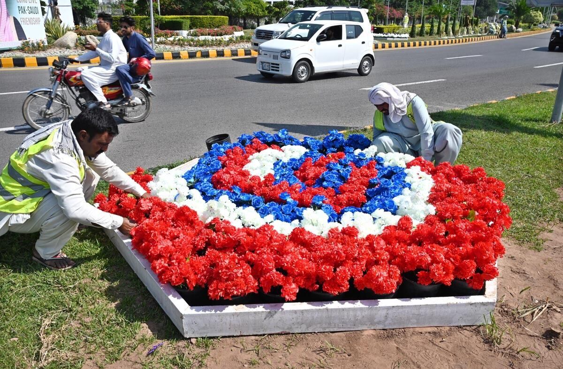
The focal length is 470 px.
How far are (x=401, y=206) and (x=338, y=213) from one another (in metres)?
0.54

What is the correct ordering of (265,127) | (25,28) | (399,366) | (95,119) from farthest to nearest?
(25,28) → (265,127) → (95,119) → (399,366)

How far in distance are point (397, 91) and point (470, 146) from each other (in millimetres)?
2456

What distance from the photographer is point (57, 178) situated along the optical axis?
332cm

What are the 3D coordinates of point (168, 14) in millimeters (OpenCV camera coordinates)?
(-7259, -10941, 30016)

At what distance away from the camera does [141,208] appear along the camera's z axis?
3820 millimetres

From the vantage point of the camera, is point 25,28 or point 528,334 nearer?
point 528,334

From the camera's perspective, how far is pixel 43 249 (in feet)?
11.9

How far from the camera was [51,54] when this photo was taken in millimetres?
15547

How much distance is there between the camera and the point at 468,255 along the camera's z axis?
10.6 feet

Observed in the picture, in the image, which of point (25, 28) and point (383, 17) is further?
point (383, 17)

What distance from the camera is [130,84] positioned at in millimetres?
7672

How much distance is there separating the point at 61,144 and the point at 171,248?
110cm

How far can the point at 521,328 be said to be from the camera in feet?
10.4

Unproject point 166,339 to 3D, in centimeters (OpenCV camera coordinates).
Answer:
(-73, 99, 299)

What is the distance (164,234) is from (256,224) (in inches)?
27.6

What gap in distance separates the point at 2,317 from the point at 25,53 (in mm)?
15169

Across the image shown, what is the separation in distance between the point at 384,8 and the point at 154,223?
53.4 m

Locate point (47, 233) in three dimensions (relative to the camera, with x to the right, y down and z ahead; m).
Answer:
(-1.78, 0.37, 3.55)

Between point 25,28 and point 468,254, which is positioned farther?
point 25,28

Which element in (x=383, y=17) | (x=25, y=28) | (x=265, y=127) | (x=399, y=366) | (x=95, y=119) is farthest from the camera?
(x=383, y=17)

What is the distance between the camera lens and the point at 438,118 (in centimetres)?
870

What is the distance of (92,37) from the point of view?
9.05 metres
